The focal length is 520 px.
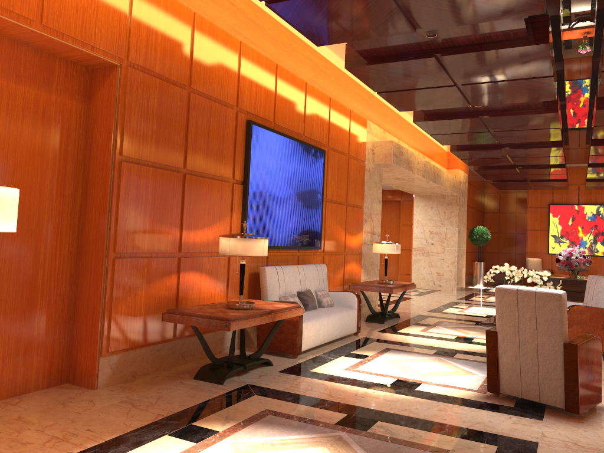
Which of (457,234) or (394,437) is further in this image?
(457,234)

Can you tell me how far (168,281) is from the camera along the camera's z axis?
190 inches

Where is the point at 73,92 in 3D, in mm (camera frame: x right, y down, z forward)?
(-1890, -932, 4323)

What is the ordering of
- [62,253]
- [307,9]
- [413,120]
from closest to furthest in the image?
[62,253], [307,9], [413,120]

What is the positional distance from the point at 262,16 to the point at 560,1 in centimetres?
348

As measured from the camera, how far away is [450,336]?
7334 millimetres

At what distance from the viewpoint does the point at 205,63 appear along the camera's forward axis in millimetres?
5260

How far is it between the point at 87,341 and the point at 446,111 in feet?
20.4

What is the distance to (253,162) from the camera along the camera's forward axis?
5.97 metres

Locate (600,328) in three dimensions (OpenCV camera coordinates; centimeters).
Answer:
(370, 153, 648)

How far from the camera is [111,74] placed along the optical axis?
434 cm

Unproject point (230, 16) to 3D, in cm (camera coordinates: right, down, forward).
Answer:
(-77, -205, 568)

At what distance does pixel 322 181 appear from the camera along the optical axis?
7591 mm

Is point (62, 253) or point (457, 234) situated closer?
point (62, 253)

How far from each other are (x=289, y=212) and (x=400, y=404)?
313cm

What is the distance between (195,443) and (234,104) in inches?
142

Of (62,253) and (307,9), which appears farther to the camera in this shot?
(307,9)

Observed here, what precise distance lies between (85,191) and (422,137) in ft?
31.9

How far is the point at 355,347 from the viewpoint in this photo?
6.26m

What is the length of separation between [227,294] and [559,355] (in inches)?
127

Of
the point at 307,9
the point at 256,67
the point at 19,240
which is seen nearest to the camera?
the point at 19,240

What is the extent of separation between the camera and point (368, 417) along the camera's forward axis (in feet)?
12.5

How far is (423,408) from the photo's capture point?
4060 millimetres
